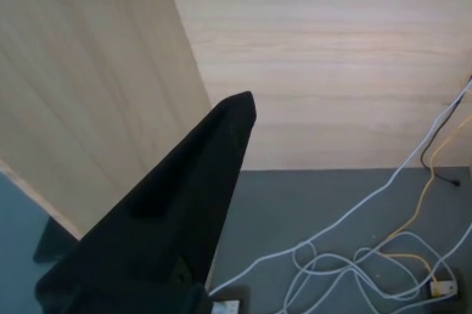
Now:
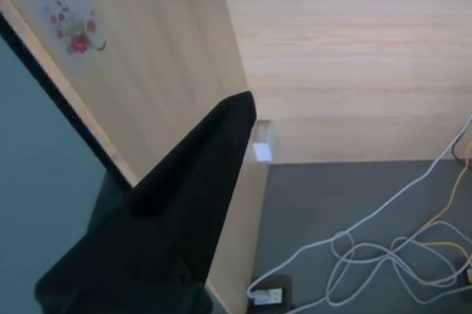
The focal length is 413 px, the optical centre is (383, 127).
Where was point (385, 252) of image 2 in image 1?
[347, 263]
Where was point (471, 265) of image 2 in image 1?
[433, 278]
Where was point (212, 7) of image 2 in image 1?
[156, 14]
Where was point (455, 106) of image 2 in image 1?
[421, 115]
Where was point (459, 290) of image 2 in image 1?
[421, 303]
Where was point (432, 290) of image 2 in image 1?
[393, 303]
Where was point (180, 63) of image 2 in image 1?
[110, 73]
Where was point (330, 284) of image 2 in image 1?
[288, 296]
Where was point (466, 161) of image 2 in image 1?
[431, 170]
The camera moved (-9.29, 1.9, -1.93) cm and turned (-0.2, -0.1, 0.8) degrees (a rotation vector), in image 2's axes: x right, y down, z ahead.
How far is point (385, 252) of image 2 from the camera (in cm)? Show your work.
Match in image 1: (347, 263)
Lens distortion: small
Without the rotation = (347, 263) rotated by (0.2, 0.1, -0.8) degrees = (350, 262)
Parallax in x = 350 − 385 = -35 px
Pixels from centre = 350 − 383 = -33 px
Depth = (focal length × move right − pixels from centre × move ahead) ÷ parallax = (413 × (-9.29) − (-33) × (-1.93)) ÷ (-35) = (-3836.77 − 63.69) ÷ (-35) = -3900.46 ÷ (-35) = 111.4 cm
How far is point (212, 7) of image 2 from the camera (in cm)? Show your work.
Match in image 1: (156, 14)
Lens distortion: small
Without the rotation = (156, 14) rotated by (0.2, 0.1, -0.8) degrees = (155, 16)
Parallax in x = 155 − 212 = -57 px
Pixels from centre = 155 − 383 = -228 px
Depth = (focal length × move right − pixels from centre × move ahead) ÷ parallax = (413 × (-9.29) − (-228) × (-1.93)) ÷ (-57) = (-3836.77 − 440.04) ÷ (-57) = -4276.81 ÷ (-57) = 75.0 cm
